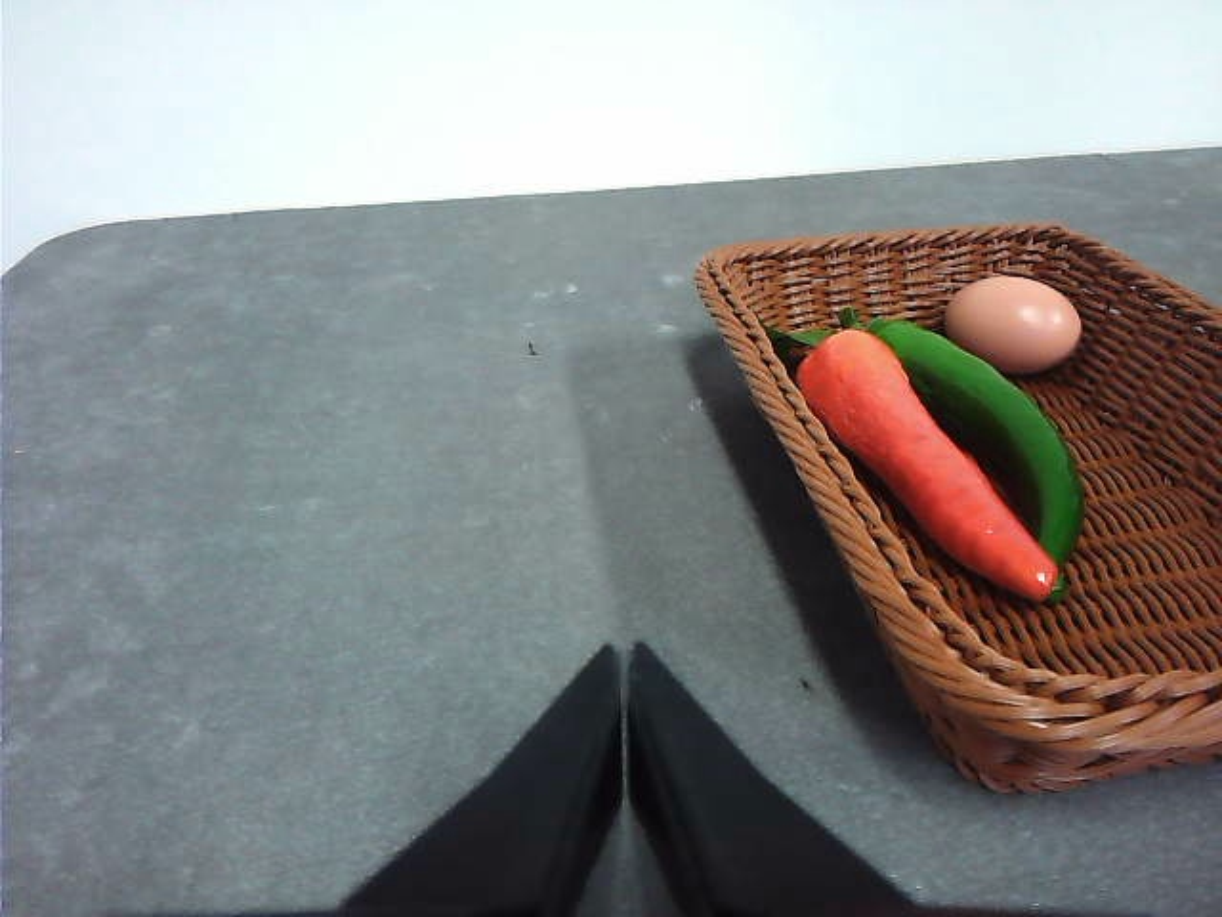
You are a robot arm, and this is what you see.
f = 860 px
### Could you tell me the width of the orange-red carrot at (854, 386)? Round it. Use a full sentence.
The orange-red carrot at (854, 386) is roughly 1 in across.

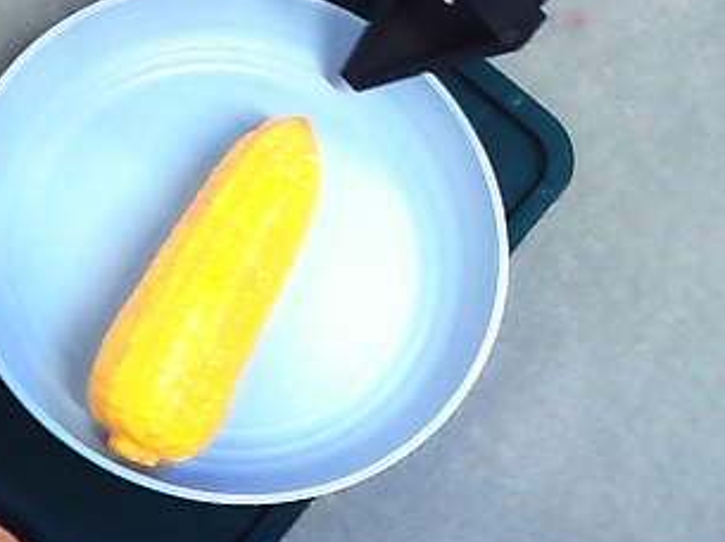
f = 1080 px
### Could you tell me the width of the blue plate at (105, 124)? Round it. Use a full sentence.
The blue plate at (105, 124) is roughly 8 in across.

